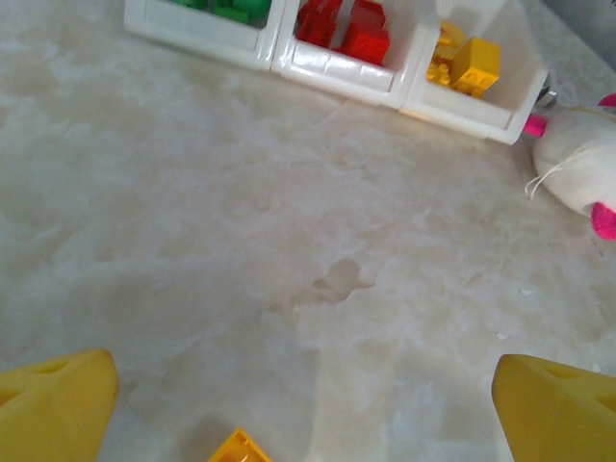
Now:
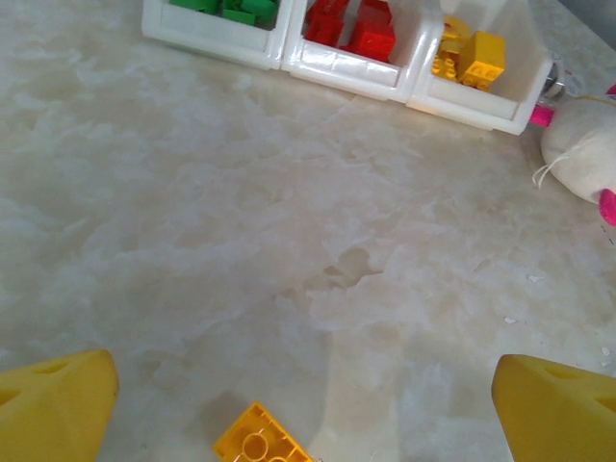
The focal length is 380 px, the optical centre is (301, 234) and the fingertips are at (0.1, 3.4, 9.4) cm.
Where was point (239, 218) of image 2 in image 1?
[224, 227]
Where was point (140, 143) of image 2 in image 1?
[119, 145]
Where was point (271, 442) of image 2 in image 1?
out of view
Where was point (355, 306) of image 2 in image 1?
[345, 322]
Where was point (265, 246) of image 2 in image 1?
[251, 258]
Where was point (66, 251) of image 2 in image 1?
[37, 261]
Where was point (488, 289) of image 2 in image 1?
[480, 303]
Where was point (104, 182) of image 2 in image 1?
[80, 186]
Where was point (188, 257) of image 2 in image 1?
[169, 269]
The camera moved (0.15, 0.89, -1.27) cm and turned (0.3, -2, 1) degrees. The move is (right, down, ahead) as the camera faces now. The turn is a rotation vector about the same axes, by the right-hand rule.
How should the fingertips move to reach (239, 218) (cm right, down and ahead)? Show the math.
Match in image 1: (224, 227)
Lens distortion: small
Without the rotation = (224, 227) rotated by (-0.3, 2, -1) degrees = (238, 230)
Parallax in y = 230 - 218 = 12 px
Pixels from centre = 230 - 234 = -4 px
Depth = (focal length * move down - pixels from centre * move ahead) / parallax = (380 * 0.89 - (-4) * (-1.27)) / 12 = (338.2 - 5.08) / 12 = 333.12 / 12 = 27.8 cm
Right of the camera = (x - centre x) * depth / focal length = (239 - 301) * 27.8 / 380 = -4.5 cm
Down from the camera = (y - centre y) * depth / focal length = (218 - 234) * 27.8 / 380 = -1.2 cm
Offset = (right, down, depth) - fingertips = (-4.5, -1.2, 27.8) - (0.1, 3.4, 9.4) = (-4.6, -4.6, 18.4) cm
Between the fingers? no
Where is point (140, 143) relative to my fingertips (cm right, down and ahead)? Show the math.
Match in image 1: (119, 145)
Lens distortion: small
Without the rotation = (119, 145) rotated by (-0.3, 2, -1) degrees = (134, 152)
Parallax in y = 152 - 143 = 9 px, too small to triangulate
Depth by eye ≈ 29.3 cm
Right of the camera ≈ -12.6 cm
Down from the camera ≈ -7.0 cm
Offset = (right, down, depth) - fingertips = (-12.6, -7.0, 29.3) - (0.1, 3.4, 9.4) = (-12.7, -10.4, 19.9) cm
Between the fingers? no
